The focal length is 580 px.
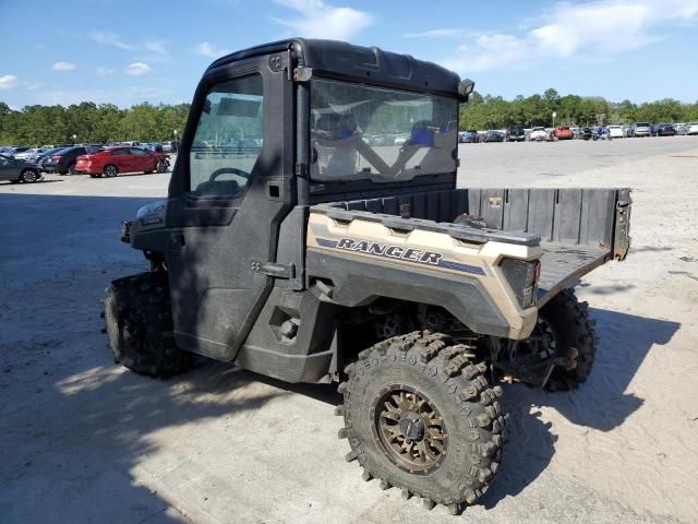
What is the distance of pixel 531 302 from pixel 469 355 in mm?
521

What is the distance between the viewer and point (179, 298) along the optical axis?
4.27m

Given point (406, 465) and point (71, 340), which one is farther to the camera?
point (71, 340)

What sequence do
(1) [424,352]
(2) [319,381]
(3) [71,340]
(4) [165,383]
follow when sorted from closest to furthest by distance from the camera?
(1) [424,352] < (2) [319,381] < (4) [165,383] < (3) [71,340]

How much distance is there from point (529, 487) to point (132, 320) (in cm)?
330

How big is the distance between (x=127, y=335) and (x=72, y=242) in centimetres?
697

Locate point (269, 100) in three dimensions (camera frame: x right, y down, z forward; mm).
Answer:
(-467, -950, 3443)

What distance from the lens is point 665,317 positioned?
246 inches

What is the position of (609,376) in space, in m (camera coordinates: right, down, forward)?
(2.15, 0.94, 4.82)

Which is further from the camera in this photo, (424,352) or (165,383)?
(165,383)

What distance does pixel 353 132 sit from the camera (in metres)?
3.83

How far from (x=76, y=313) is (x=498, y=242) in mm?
5454

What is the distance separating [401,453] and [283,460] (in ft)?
2.73

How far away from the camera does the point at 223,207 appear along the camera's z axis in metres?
3.81

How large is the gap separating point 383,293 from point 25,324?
15.8 feet

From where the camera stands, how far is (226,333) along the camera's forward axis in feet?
13.0

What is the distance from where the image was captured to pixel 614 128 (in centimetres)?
6141

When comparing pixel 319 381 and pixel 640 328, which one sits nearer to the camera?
pixel 319 381

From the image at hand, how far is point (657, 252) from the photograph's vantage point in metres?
9.10

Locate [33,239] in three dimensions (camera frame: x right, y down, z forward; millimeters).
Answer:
(-6216, -440, 11477)

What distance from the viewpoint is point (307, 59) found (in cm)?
335

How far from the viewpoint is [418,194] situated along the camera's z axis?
4.37 metres

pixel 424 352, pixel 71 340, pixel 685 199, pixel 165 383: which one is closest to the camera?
pixel 424 352
